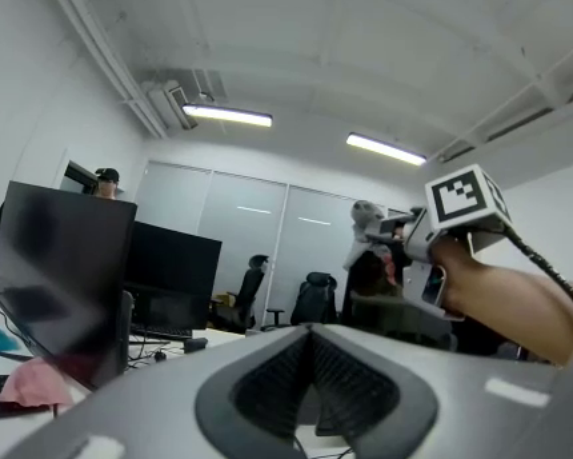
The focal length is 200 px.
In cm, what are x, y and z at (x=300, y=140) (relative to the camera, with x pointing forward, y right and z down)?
(312.5, 21.6, -145.6)

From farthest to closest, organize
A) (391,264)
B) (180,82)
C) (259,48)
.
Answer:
(180,82) > (259,48) > (391,264)

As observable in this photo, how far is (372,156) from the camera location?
3180mm

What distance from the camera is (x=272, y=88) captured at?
8.865 ft

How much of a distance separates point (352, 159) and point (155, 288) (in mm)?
3252

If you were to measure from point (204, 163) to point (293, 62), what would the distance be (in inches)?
76.20

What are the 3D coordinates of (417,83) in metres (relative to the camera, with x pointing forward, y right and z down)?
(1.963, 1.678, -1.931)

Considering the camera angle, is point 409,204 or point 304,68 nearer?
point 304,68

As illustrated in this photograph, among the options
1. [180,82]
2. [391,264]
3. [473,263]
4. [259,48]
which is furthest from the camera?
[180,82]

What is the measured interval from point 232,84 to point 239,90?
13.6 centimetres

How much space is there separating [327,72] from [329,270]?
105.81 inches

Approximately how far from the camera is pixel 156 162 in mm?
2921

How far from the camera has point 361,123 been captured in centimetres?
303.4

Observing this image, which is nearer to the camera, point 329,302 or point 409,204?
point 329,302

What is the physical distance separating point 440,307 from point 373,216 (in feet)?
0.55

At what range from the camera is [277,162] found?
3044mm

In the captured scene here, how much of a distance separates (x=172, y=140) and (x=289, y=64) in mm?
2208

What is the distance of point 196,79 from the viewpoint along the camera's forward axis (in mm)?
2319

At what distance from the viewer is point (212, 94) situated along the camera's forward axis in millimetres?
2199

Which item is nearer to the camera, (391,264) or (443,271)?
(443,271)

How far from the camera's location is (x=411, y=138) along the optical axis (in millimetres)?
2982

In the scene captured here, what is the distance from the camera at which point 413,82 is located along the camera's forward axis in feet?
6.46

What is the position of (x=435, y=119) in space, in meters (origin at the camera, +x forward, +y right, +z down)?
(2.226, 2.100, -1.597)
